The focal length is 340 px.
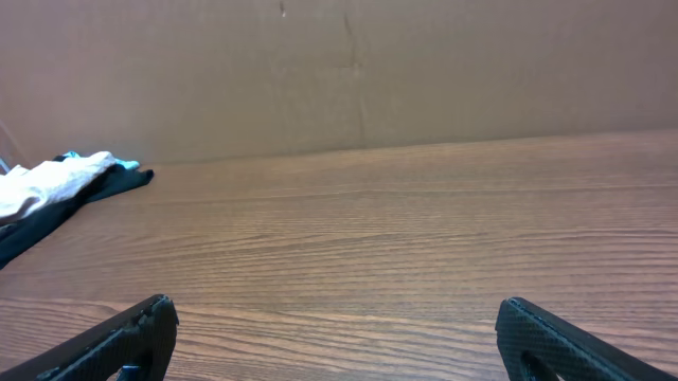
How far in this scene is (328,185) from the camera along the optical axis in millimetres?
537

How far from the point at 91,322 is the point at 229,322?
158 mm

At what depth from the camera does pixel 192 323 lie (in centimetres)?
33.6

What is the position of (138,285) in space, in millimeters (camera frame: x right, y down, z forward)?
(-233, 113, 401)

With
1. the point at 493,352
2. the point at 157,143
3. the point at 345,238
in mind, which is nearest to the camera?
the point at 493,352

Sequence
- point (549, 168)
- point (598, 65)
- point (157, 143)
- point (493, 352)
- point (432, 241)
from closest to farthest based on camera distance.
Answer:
point (493, 352), point (432, 241), point (549, 168), point (598, 65), point (157, 143)

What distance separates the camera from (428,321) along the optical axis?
0.29m

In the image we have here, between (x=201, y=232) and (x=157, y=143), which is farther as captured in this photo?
(x=157, y=143)

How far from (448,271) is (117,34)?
681mm

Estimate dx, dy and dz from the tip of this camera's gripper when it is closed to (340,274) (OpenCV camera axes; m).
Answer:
(0.005, 0.056, 0.268)

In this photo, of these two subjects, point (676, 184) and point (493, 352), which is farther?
point (676, 184)

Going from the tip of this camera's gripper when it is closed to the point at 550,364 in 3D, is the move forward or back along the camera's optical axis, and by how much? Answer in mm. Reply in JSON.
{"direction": "back", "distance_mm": 22}

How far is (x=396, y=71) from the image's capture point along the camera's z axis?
1.876 ft

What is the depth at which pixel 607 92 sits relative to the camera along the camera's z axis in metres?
0.53

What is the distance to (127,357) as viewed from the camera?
0.244 ft

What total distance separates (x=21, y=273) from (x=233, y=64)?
1.447 ft

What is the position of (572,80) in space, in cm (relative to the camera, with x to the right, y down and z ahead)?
(37.1, -17.0, 53.3)

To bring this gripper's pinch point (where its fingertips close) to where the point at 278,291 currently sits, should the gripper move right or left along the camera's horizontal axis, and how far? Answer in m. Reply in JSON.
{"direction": "left", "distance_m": 0.060}

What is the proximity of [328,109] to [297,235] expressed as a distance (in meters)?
0.28

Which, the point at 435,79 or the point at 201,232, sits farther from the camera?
the point at 435,79

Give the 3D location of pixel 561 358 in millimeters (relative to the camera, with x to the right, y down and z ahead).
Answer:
(46, 34, 69)

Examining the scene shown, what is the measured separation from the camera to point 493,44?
52.7 cm

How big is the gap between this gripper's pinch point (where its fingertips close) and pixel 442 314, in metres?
0.24

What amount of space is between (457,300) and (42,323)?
434 millimetres

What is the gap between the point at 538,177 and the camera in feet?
1.52

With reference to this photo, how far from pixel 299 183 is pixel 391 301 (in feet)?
0.94

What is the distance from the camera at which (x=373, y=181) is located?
0.53m
